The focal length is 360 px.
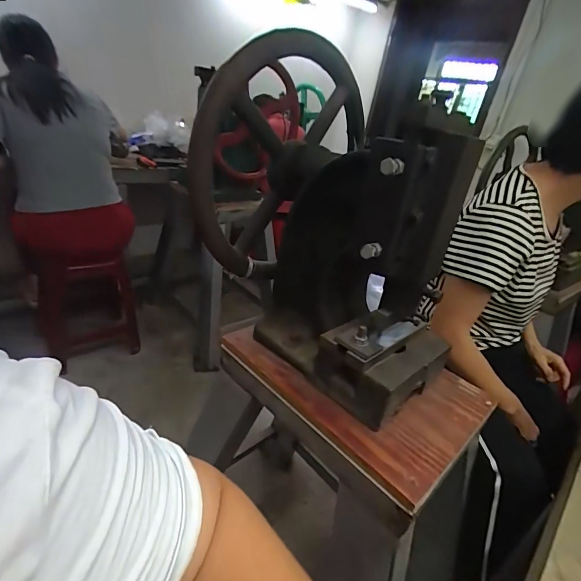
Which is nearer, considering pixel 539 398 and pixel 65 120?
pixel 539 398

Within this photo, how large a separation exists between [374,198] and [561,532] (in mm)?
425

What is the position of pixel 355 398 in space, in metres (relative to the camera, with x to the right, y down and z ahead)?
(0.095, 0.158, 0.529)

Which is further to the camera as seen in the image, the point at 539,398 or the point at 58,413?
the point at 539,398

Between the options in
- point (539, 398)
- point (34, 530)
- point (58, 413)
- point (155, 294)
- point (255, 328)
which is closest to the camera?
point (34, 530)

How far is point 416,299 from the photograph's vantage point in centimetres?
52.6

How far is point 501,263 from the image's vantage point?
734 mm

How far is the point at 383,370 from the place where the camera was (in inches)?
20.66

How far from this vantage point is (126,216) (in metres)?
1.347

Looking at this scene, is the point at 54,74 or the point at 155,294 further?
the point at 155,294

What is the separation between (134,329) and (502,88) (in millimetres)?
2534

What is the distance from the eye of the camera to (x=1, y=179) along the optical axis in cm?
114.7

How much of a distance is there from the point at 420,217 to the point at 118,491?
39.9cm

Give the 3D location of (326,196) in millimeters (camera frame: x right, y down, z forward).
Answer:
(58, -150, 575)

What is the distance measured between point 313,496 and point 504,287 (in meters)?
0.826

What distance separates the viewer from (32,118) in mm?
1158

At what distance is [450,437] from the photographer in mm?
536

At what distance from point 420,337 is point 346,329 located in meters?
0.138

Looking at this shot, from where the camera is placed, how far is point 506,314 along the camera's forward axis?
83.4 centimetres

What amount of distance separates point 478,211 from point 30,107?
133.0 centimetres

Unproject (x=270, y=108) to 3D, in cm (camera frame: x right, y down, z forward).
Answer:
(-10.3, -94.5, 187.7)

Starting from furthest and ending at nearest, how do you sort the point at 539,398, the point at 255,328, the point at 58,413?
1. the point at 539,398
2. the point at 255,328
3. the point at 58,413

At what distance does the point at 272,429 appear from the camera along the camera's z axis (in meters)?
1.125
